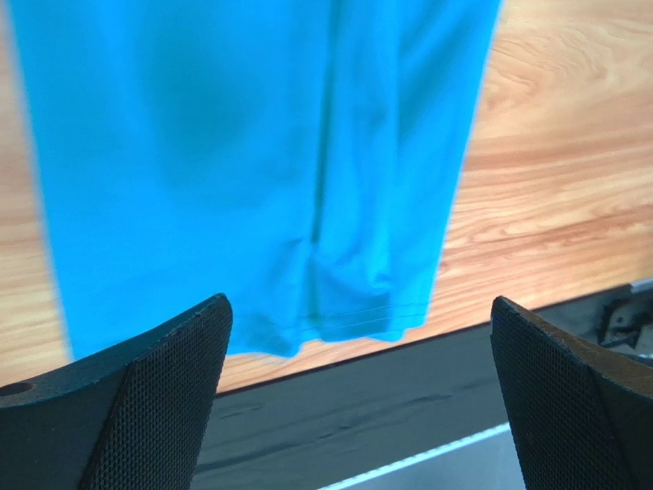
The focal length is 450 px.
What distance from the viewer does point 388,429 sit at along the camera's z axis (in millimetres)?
345

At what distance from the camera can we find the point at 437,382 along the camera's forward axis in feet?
1.109

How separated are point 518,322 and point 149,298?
19.0cm

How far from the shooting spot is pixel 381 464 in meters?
0.359

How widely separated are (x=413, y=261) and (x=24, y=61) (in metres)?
0.207

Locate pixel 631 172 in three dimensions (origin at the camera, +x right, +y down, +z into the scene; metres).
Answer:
(0.216, -0.052, 0.303)

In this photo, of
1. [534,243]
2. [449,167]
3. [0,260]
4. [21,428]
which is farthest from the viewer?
[534,243]

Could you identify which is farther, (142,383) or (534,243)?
(534,243)

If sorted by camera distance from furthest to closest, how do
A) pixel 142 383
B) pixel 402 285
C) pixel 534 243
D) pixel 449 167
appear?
pixel 534 243, pixel 402 285, pixel 449 167, pixel 142 383

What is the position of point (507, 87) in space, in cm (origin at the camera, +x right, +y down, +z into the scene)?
(10.2, -8.9, 24.7)

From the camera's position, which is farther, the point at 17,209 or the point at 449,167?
the point at 449,167

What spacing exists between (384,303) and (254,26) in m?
0.156

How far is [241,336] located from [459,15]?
0.205 meters

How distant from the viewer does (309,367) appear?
0.980 feet

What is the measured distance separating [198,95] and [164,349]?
0.455 feet

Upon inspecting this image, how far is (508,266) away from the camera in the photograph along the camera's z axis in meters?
0.310

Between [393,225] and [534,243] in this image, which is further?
[534,243]

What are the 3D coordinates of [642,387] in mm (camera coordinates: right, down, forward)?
(53, 24, 71)

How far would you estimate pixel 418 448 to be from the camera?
36.4 centimetres

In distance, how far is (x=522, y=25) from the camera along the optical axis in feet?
0.767

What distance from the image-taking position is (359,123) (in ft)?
0.727

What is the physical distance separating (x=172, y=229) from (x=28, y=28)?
0.097m

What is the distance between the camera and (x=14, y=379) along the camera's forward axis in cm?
24.4
